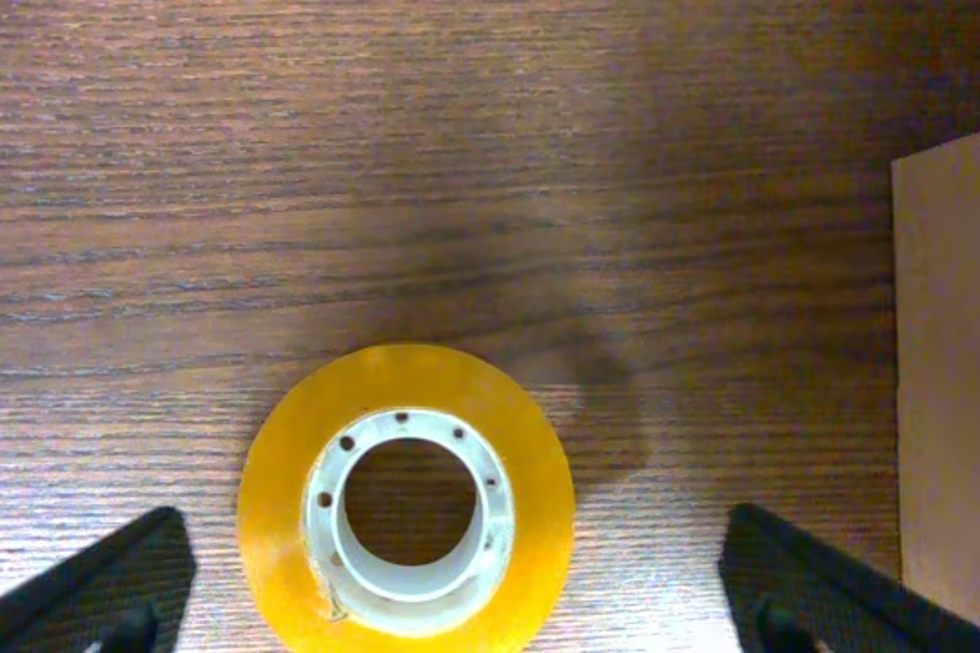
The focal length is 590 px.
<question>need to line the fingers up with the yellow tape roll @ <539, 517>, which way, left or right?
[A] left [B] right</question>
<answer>B</answer>
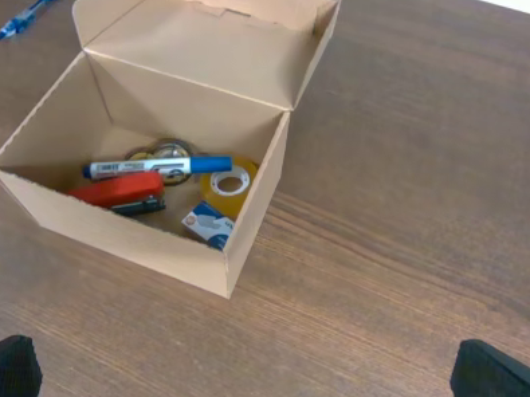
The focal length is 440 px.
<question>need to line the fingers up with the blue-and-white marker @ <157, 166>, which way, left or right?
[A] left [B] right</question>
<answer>A</answer>
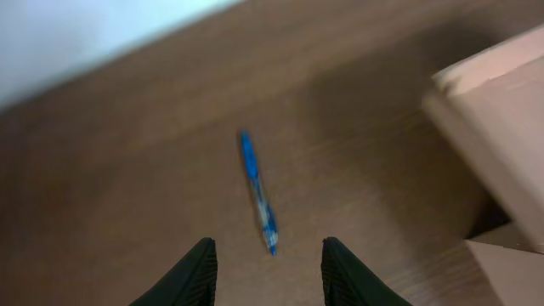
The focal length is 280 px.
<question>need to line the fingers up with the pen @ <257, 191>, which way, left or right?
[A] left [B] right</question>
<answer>A</answer>
